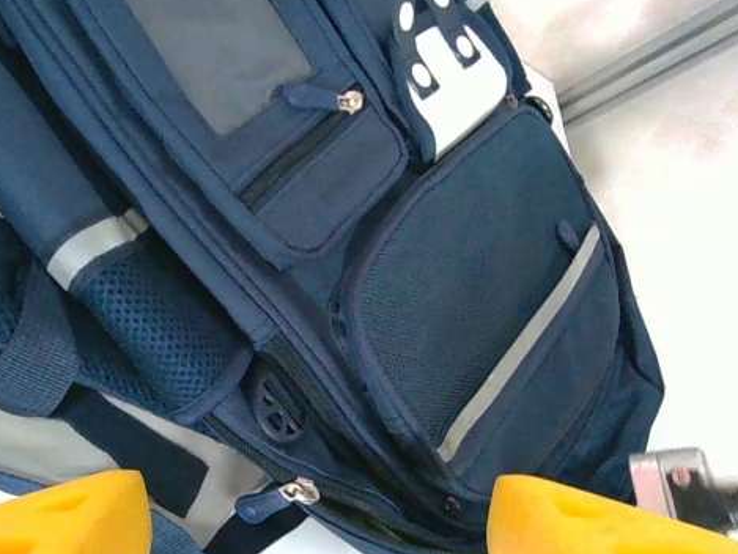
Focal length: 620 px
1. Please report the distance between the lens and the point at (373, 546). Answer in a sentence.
The depth at the point at (373, 546) is 26.7 cm.
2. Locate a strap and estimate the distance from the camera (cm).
(51, 364), 19.3 cm
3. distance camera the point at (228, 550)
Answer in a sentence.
The point at (228, 550) appears at a camera distance of 25.3 cm.
